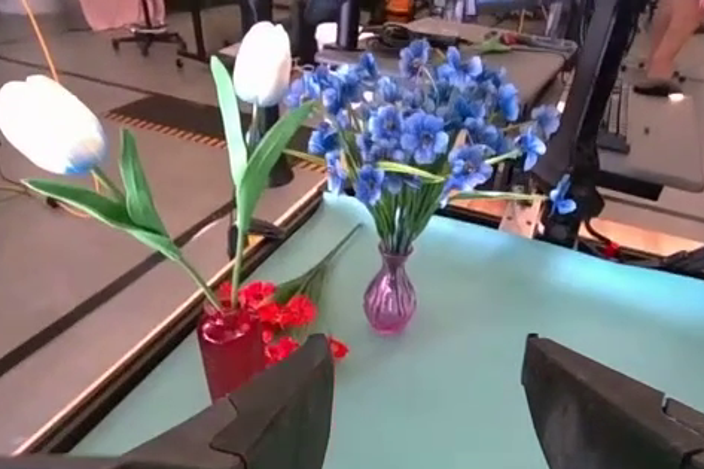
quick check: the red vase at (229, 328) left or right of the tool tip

Easy: left.

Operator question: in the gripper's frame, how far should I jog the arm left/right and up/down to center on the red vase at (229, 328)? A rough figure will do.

In gripper coordinates, pointing the fingers straight at the red vase at (229, 328) calls for a shift of 14 centimetres left and 12 centimetres down.

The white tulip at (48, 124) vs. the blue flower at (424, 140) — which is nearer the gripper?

My pick is the white tulip.

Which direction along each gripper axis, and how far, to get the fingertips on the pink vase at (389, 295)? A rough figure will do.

It's 1 centimetre to the left, 15 centimetres down and 39 centimetres forward in the gripper's frame.

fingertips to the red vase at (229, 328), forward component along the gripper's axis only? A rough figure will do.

Estimated 25 centimetres.

